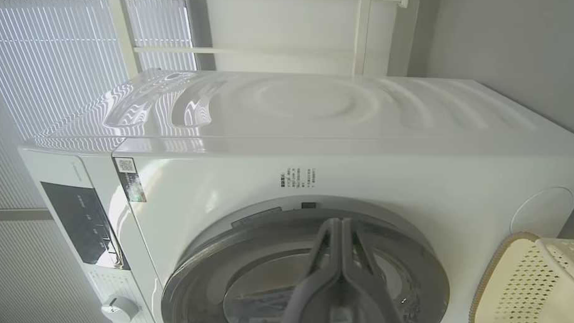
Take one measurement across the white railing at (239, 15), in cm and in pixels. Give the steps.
Actual size ~ 97.2 cm
Opposite edges: (111, 15), (368, 15)
Apparent size = 368 - 111 = 257 px
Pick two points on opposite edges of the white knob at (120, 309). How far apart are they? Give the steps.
Actual size ~ 5.7 cm
Opposite edges: (105, 302), (133, 316)
Apparent size = sqrt((133 - 105)**2 + (316 - 302)**2) = 31 px
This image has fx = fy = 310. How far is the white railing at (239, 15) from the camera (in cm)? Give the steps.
Distance = focal length * actual size / apparent size = 310 * 97.2 / 257 = 117.2 cm
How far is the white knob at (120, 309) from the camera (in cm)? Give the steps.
Distance = focal length * actual size / apparent size = 310 * 5.7 / 31 = 57.0 cm
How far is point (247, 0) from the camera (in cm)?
118.5
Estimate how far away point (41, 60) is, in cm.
128.2
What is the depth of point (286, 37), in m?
1.28
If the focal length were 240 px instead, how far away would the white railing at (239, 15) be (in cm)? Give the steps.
Distance = focal length * actual size / apparent size = 240 * 97.2 / 257 = 90.8 cm
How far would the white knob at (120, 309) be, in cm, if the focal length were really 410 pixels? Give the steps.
Distance = focal length * actual size / apparent size = 410 * 5.7 / 31 = 75.4 cm
